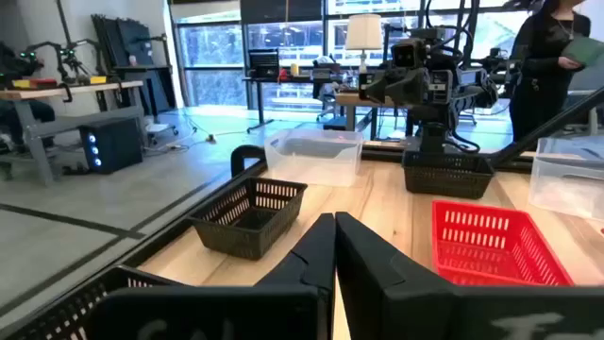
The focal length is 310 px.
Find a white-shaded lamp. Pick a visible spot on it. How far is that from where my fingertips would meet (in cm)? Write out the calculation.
Where the fingertips would meet: pixel (333, 226), depth ≈ 11.0 cm
White-shaded lamp: pixel (363, 37), depth ≈ 194.7 cm
Forward = object depth - fingertip depth = 194.7 - 11.0 = 183.7 cm
Right of the fingertips ≈ 36.7 cm
Down from the fingertips ≈ -88.7 cm
Distance = sqrt(forward^2 + right^2 + down^2) = sqrt(183.7^2 + 36.7^2 + (-88.7)^2) = 207.3 cm
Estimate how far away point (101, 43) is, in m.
3.71
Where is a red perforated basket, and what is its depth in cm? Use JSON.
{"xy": [492, 250], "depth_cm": 39.8}
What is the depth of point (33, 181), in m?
2.94
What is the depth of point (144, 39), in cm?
421.0
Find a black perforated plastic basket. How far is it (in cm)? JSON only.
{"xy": [55, 322], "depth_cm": 27.3}
